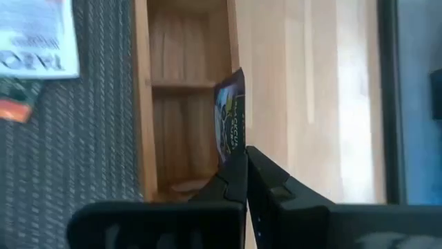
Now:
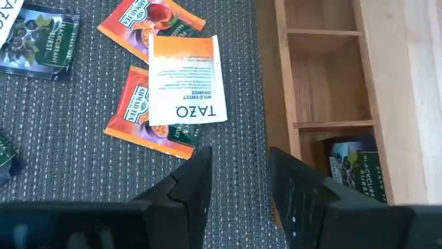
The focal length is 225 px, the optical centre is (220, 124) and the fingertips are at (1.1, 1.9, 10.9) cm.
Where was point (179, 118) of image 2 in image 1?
[8, 70]
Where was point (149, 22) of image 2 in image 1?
out of view
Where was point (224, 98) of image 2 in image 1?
[76, 51]
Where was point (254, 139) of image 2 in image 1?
[119, 101]
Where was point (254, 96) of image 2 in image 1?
[121, 53]
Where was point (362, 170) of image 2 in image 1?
[233, 120]
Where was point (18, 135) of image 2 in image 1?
out of view
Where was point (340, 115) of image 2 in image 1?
[212, 77]
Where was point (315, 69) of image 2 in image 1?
[192, 31]
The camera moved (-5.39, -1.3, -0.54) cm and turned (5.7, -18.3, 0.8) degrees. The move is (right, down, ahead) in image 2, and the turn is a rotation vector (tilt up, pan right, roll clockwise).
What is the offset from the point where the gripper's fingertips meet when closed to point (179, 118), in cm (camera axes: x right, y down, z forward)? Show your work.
In image 1: (8, 70)
Lens distortion: small
Corrected for the turn = (8, 70) rotated by (-5.7, 18.3, -0.8) degrees = (117, 103)
Shift in x = 117 − 179 = -62 px
Pixels from centre = 117 − 220 = -103 px
Depth = (focal length × move right − pixels from centre × move ahead) ÷ shift = (225 × (-5.39) − (-103) × (-0.54)) ÷ (-62) = (-1212.75 − 55.62) ÷ (-62) = -1268.37 ÷ (-62) = 20.5 cm
Right of the camera = (x − centre x) × depth ÷ focal length = (179 − 220) × 20.5 ÷ 225 = -3.7 cm
Down from the camera = (y − centre y) × depth ÷ focal length = (118 − 124) × 20.5 ÷ 225 = -0.5 cm
Offset = (right, down, depth) − fingertips = (-3.7, -0.5, 20.5) − (1.1, 1.9, 10.9) = (-4.8, -2.4, 9.6) cm
Would closing now pinch that exact spot? no
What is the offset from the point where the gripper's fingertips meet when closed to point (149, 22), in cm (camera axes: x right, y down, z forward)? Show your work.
In image 1: out of view, so can't triangulate
Depth by eye ≈ 20.9 cm
Right of the camera ≈ -6.7 cm
Down from the camera ≈ -9.6 cm
Offset = (right, down, depth) − fingertips = (-6.7, -9.6, 20.9) − (1.1, 1.9, 10.9) = (-7.8, -11.5, 10.0) cm
Would closing now pinch that exact spot? no
